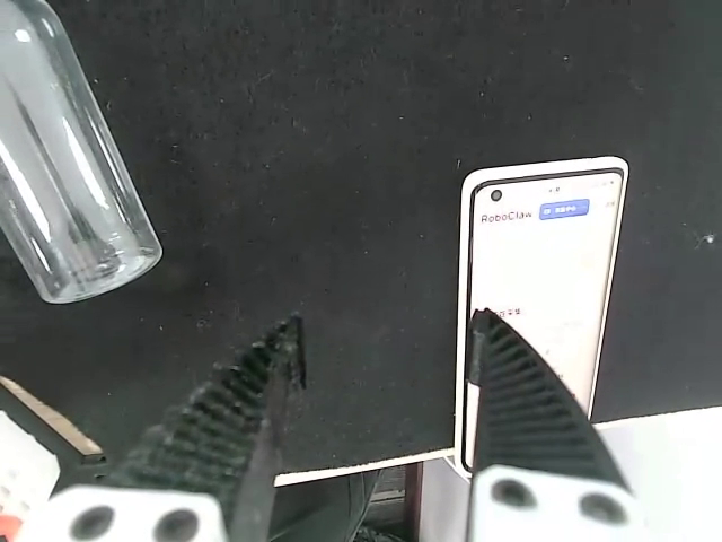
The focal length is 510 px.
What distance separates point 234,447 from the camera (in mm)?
91

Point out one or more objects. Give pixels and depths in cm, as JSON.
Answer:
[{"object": "white-edged smartphone", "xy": [542, 294], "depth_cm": 23.7}]

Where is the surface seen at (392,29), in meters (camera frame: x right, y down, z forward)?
(0.014, -0.085, 0.186)

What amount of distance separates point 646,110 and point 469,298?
0.349ft

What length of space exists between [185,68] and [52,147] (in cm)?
5.3

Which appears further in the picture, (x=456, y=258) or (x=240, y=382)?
(x=456, y=258)

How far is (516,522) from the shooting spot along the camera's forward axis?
73 millimetres

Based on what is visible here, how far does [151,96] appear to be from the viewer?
0.181m

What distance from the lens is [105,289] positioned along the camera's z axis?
6.58 inches

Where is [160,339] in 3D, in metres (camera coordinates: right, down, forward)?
(-0.081, 0.031, 0.216)

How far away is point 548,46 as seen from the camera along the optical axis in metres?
0.197

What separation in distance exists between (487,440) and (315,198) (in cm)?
13.3

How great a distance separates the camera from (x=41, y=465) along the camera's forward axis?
8.46 inches

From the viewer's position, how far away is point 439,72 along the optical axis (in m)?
0.194

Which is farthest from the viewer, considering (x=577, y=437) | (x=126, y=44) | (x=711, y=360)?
(x=711, y=360)

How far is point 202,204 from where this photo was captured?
0.651 ft

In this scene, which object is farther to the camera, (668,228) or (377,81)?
(668,228)

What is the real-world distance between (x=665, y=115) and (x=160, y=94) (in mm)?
200
